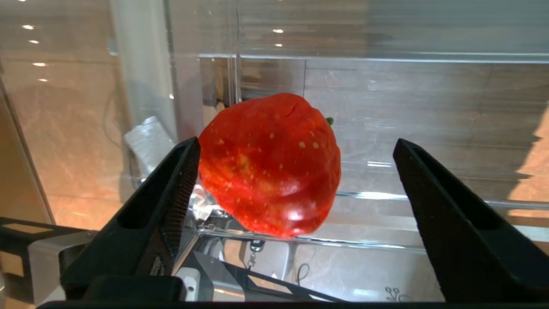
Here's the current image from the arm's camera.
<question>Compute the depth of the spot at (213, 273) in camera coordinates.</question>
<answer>47.5cm, roughly.</answer>
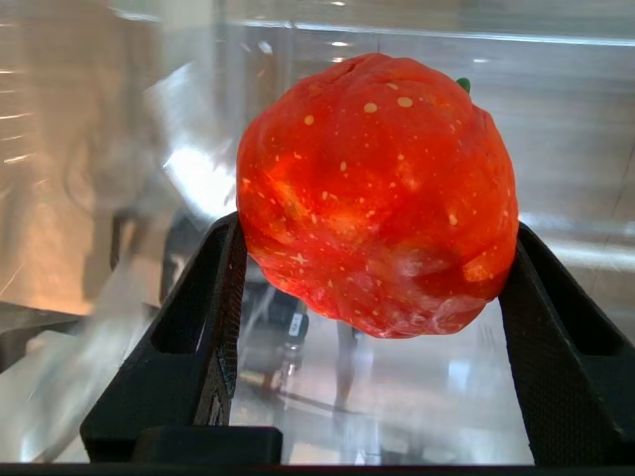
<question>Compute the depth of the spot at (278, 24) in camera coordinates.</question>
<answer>25.0cm, roughly.</answer>
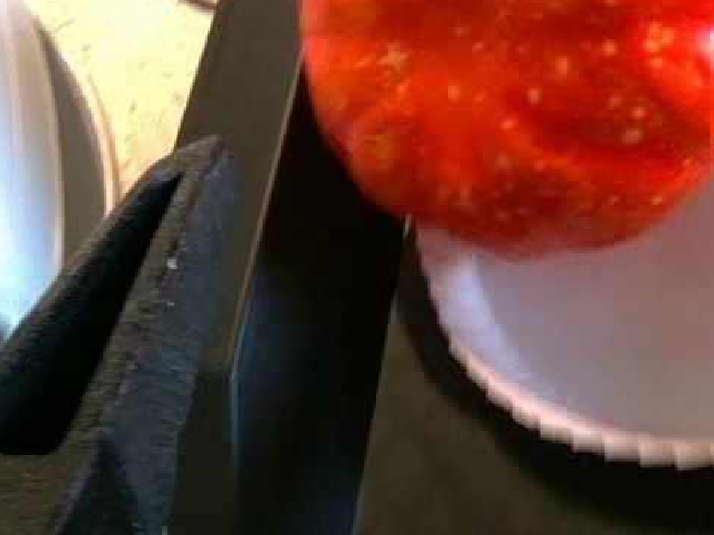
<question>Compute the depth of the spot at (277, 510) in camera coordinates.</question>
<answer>18.7cm, roughly.</answer>
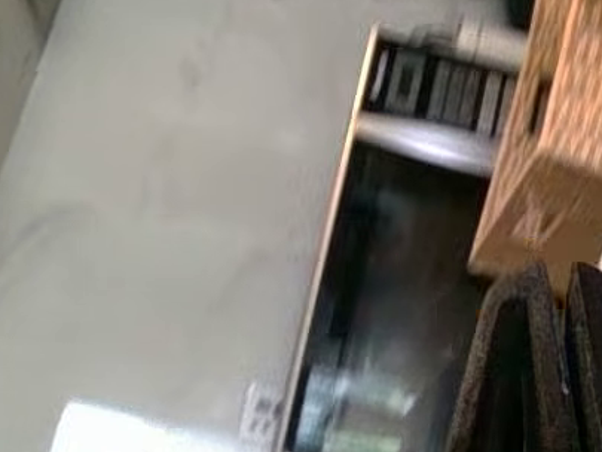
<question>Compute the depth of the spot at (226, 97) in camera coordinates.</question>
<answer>164.9cm, roughly.</answer>
